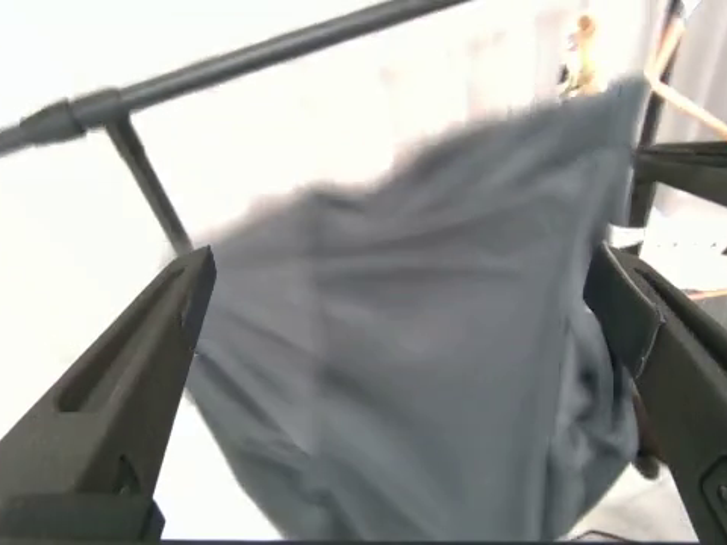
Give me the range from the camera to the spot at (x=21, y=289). 114.7 cm
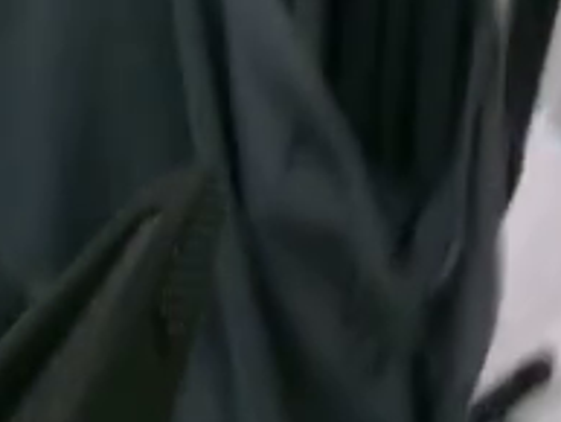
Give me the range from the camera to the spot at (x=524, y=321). 138.1 cm
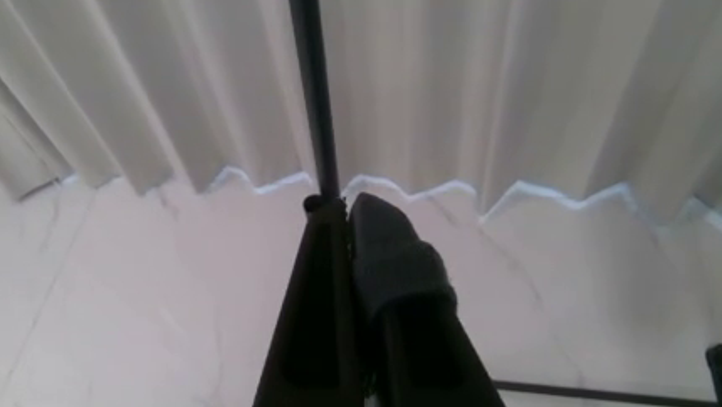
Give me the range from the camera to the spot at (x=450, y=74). 121.8 cm
